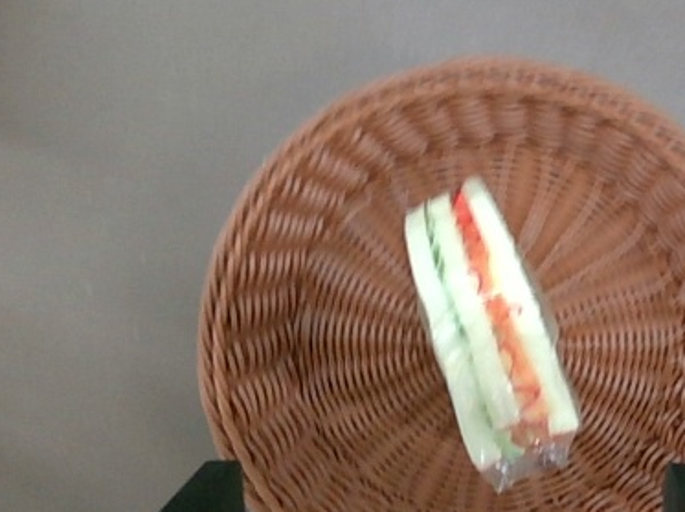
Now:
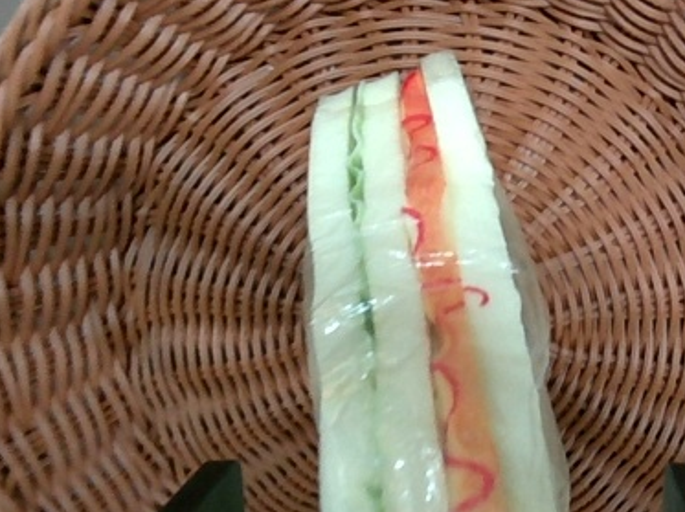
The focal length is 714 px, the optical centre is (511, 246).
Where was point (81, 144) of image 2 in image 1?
[271, 262]
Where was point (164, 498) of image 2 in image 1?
[336, 473]
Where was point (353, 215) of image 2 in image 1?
[441, 277]
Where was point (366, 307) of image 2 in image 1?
[459, 324]
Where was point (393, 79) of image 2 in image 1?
[447, 197]
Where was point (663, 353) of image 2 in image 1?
[630, 336]
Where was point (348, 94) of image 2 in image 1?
[421, 210]
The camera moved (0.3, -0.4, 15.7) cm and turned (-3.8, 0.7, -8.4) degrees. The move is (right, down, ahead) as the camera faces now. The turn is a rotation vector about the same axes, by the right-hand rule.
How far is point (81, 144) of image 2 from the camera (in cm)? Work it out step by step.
Match in image 1: (271, 262)
Lens distortion: small
Without the rotation = (271, 262) rotated by (3.8, -0.7, 8.4) degrees = (264, 179)
Shift in x = 264 - 81 = 183 px
Pixels from centre = 264 - 511 = -247 px
Depth = (focal length * move right - pixels from centre * move ahead) / shift = (714 * 0.3 - (-247) * 15.7) / 183 = (214.2 - (-3877.9)) / 183 = 4092.1 / 183 = 22.4 cm
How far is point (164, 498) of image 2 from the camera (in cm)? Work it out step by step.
Match in image 1: (336, 473)
Lens distortion: small
Without the rotation = (336, 473) rotated by (3.8, -0.7, 8.4) degrees = (302, 395)
Shift in x = 302 - 164 = 138 px
Pixels from centre = 302 - 511 = -209 px
Depth = (focal length * move right - pixels from centre * move ahead) / shift = (714 * 0.3 - (-209) * 15.7) / 138 = (214.2 - (-3281.3)) / 138 = 3495.5 / 138 = 25.3 cm
